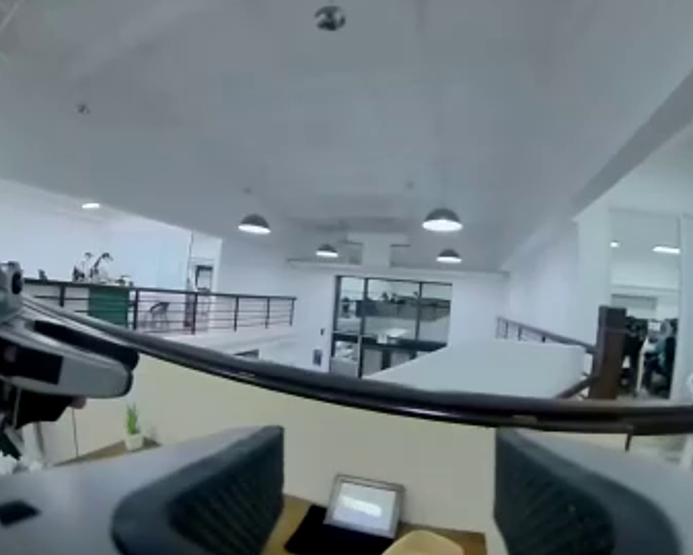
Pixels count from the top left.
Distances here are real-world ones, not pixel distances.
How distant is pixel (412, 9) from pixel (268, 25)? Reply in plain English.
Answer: I'd say 125 centimetres.
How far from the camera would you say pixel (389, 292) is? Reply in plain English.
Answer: 641 centimetres.
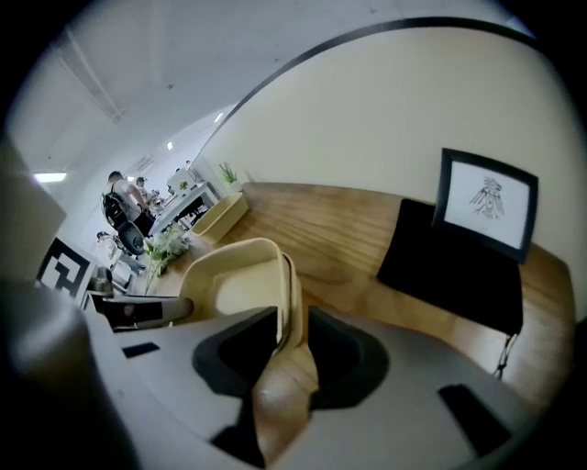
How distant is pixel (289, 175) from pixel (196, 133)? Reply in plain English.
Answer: I'd say 460 centimetres.
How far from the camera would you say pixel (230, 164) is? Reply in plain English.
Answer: 59 centimetres.
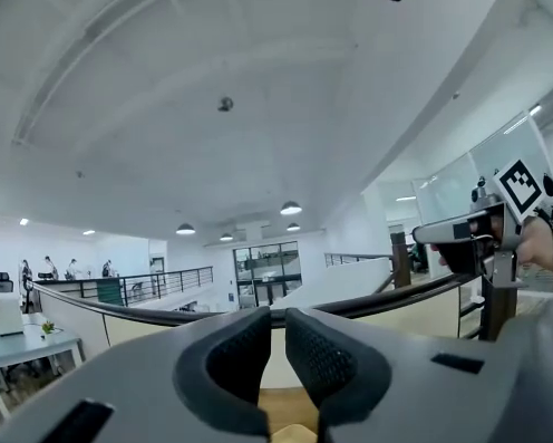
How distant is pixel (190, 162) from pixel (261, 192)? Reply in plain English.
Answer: I'd say 216 centimetres.
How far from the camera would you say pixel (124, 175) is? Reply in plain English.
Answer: 293 centimetres.
